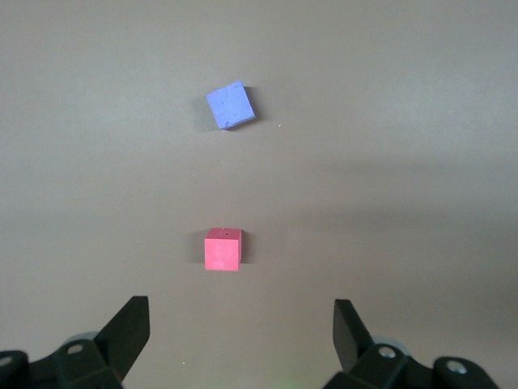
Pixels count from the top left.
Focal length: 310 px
**If the gripper moves 20 inches straight forward, do its fingertips undershoot the position level with the red-pink cube at (222, 241)?**
no

**Gripper to the right of the red-pink cube at (222, 241)?**
yes

**Which horizontal side of the purple-blue cube at (229, 103) does the robot's hand occupy in the photo?**
right

**To get to the purple-blue cube at (229, 103), what vertical direction in the photo does the red-pink cube at (222, 241) need to move in?**
up

**Would the fingertips undershoot the level of the purple-blue cube at (229, 103) were the gripper moved 25 inches forward along its axis?**
no

